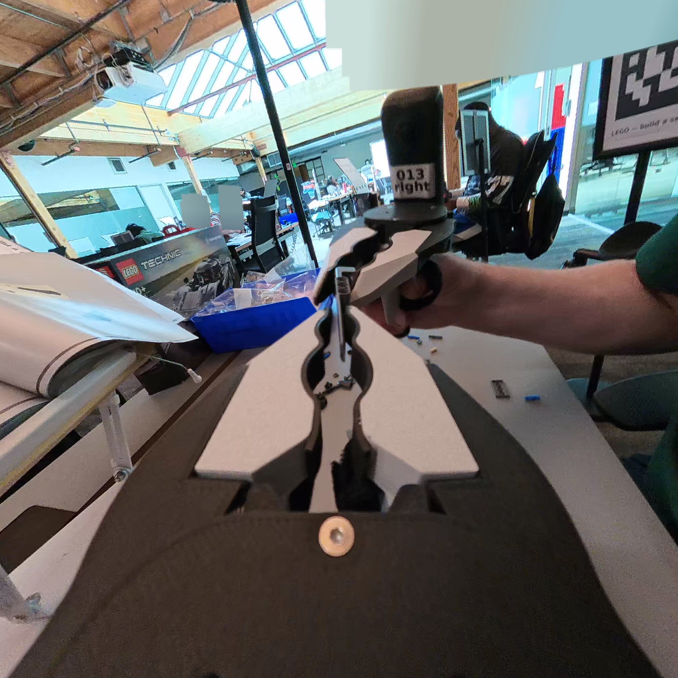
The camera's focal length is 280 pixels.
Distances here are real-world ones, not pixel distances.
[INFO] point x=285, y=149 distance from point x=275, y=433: 69 inches
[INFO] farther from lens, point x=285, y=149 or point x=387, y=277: Point x=285, y=149
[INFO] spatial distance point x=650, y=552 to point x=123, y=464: 21 inches
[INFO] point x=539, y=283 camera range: 12 inches
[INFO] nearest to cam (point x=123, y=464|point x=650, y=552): Point x=650, y=552
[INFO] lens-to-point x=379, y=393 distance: 3 inches
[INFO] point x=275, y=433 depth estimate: 3 inches
